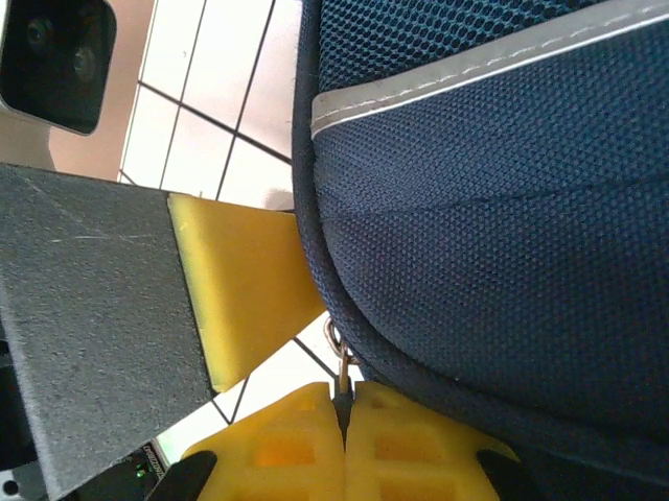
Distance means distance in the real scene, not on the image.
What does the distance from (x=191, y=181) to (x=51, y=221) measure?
0.31 meters

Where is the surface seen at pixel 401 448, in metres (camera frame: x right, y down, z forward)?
(0.012, 0.033, 0.070)

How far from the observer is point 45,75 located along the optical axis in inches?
4.62

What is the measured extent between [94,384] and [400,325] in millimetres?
56

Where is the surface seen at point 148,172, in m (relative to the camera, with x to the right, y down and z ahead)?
(-0.189, -0.084, 0.419)

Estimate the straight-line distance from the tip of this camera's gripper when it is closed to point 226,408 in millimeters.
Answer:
256

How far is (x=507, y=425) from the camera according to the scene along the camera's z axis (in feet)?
0.22

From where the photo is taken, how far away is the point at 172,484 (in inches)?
2.18

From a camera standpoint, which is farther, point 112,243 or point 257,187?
point 257,187

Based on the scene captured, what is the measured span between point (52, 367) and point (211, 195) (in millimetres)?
285

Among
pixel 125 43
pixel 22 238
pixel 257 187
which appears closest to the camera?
pixel 22 238

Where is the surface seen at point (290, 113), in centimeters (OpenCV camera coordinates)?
(-2.9, -9.4, 27.4)

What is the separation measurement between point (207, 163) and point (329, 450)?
0.32 meters

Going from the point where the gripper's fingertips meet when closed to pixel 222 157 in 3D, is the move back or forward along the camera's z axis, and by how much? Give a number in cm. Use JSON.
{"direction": "forward", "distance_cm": 23.4}

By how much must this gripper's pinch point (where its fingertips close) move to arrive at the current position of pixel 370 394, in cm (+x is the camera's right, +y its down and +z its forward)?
(0.5, -0.6, -1.0)

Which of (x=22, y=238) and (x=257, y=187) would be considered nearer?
(x=22, y=238)

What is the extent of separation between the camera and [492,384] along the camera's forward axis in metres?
0.07

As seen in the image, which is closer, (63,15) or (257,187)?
(63,15)

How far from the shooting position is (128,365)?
6.9 cm

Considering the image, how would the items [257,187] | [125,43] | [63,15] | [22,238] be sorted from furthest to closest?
1. [125,43]
2. [257,187]
3. [63,15]
4. [22,238]

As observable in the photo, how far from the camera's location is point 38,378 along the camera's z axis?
0.215ft

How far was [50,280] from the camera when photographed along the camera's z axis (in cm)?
6.5

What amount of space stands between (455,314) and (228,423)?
0.29 m

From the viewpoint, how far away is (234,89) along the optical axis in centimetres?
31.8

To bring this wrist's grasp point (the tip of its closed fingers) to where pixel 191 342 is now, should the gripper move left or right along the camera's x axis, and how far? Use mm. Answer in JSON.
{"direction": "left", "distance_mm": 26}

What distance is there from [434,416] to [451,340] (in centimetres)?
1.4

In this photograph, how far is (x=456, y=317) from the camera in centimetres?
7.9
